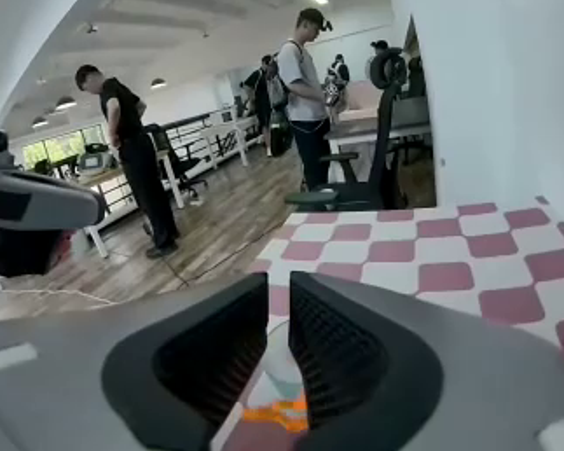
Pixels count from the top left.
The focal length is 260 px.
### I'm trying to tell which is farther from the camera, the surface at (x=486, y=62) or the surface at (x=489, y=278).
surface at (x=486, y=62)

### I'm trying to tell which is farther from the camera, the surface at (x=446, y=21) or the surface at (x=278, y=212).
surface at (x=278, y=212)

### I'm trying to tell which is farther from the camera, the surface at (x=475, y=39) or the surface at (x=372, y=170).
surface at (x=372, y=170)

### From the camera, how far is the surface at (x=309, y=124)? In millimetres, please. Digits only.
1860

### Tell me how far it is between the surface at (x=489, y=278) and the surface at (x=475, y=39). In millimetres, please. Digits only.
666

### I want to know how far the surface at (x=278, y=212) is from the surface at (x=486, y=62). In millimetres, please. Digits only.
2275

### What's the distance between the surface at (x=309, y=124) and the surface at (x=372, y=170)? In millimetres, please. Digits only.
994

